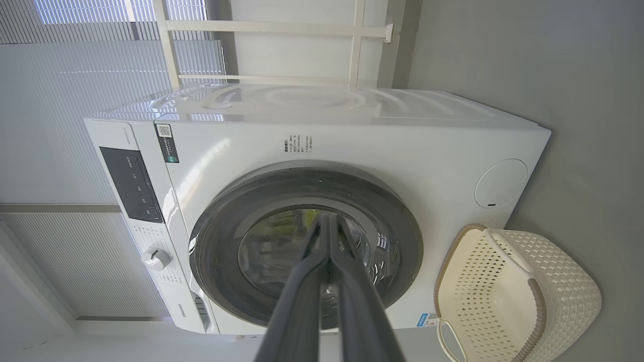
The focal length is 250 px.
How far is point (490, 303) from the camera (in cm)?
54.8
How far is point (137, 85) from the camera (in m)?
1.06
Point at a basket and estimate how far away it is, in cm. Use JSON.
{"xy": [517, 297], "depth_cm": 51.7}
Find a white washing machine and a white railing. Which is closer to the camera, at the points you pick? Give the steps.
White washing machine: pixel (235, 159), depth ≈ 40.4 cm
White railing: pixel (356, 31), depth ≈ 90.6 cm
Compare the depths: 40.4 < 90.6
Answer: white washing machine
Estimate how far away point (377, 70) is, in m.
1.00
